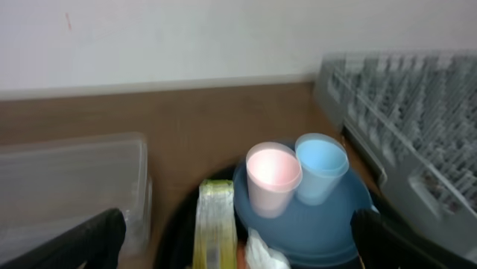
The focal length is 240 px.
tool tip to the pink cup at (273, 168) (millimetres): 284
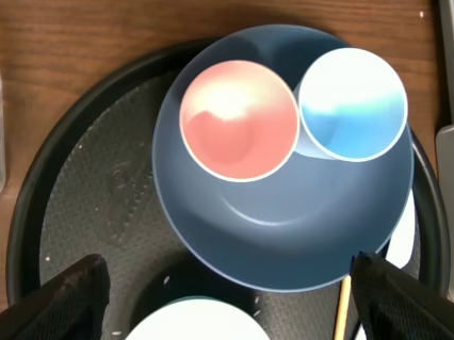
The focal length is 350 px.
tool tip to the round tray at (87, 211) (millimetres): 222
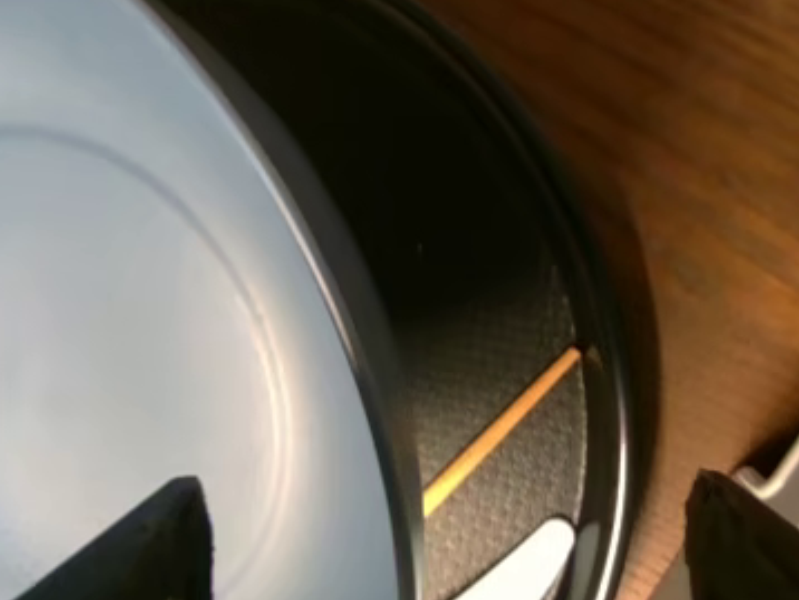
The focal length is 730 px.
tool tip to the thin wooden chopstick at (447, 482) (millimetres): 164
